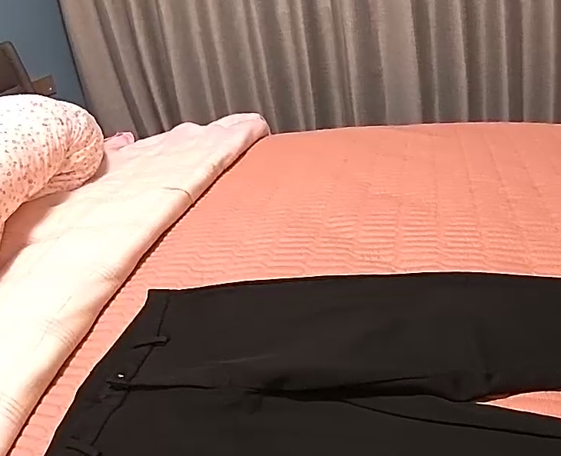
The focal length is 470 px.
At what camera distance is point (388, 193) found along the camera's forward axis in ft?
2.687

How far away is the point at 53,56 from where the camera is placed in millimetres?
1789

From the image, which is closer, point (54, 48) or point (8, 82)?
point (8, 82)

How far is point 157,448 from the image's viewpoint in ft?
1.320

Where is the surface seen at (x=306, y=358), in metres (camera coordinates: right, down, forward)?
(0.025, 0.129, 0.458)

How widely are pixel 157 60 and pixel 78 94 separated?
1.464 ft

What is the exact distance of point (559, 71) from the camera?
4.305ft

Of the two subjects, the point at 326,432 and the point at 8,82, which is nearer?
the point at 326,432

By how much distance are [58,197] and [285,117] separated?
3.066ft

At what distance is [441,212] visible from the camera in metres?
0.719

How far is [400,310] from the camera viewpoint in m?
0.508

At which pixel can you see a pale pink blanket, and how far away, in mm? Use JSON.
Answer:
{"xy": [44, 263], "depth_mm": 765}

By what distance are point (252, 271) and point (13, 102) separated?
738 millimetres

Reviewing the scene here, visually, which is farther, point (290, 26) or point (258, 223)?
point (290, 26)

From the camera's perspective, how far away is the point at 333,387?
41.7 cm

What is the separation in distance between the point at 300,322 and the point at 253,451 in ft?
0.589

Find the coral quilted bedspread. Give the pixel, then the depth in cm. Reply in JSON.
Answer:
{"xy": [429, 201], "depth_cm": 75.7}

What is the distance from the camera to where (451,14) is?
4.465ft

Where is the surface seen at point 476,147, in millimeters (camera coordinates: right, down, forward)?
(412, -192, 969)

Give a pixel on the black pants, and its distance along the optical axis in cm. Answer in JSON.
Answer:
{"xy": [354, 447], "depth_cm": 35.9}
